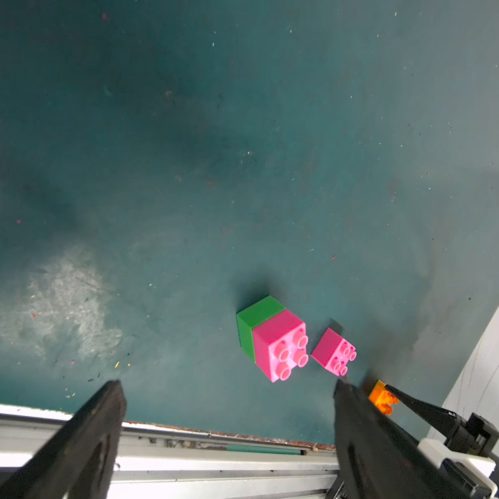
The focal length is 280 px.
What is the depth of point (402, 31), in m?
0.215
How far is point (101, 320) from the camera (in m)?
0.152
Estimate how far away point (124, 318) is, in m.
0.159
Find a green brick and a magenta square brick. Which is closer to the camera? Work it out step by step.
Green brick: at (255, 314), depth ≈ 20.1 cm
Magenta square brick: at (278, 337), depth ≈ 18.0 cm
Comparison: 18.0 < 20.1
Answer: magenta square brick
